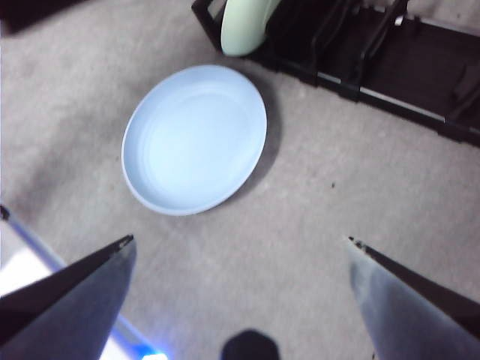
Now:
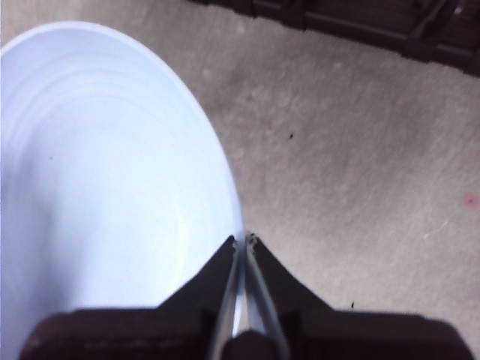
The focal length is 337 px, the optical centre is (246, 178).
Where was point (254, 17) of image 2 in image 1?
[315, 87]
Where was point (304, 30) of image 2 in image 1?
[356, 102]
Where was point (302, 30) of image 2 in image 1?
[355, 102]
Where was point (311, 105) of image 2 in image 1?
[355, 162]
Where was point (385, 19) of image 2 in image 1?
[426, 103]
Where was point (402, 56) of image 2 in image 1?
[438, 134]
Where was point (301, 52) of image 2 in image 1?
[351, 119]
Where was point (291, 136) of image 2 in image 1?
[333, 186]
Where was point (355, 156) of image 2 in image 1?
[390, 211]
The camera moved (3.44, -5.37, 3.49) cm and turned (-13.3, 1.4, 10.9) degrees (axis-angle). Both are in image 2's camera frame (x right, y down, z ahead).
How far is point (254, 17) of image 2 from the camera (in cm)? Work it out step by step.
Match in image 1: (315, 87)
Lens distortion: small
With the camera's turn undone = (315, 87) rotated by (13.3, -1.4, -10.9) degrees = (285, -16)
Shift in y = -16 - 17 = -33 px
Pixels from centre = -16 - 178 = -194 px
Depth = (focal length * move down - pixels from centre * move ahead) / shift = (337 * (-5.37) - (-194) * 3.49) / (-33) = (-1809.69 - (-677.06)) / (-33) = -1132.63 / (-33) = 34.3 cm
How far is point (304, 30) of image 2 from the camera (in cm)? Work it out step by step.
Match in image 1: (356, 102)
Lens distortion: small
With the camera's turn undone = (356, 102) rotated by (13.3, -1.4, -10.9) degrees = (331, -6)
Shift in y = -6 - 30 = -36 px
Pixels from centre = -6 - 178 = -184 px
Depth = (focal length * move down - pixels from centre * move ahead) / shift = (337 * (-5.37) - (-184) * 3.49) / (-36) = (-1809.69 - (-642.16)) / (-36) = -1167.53 / (-36) = 32.4 cm
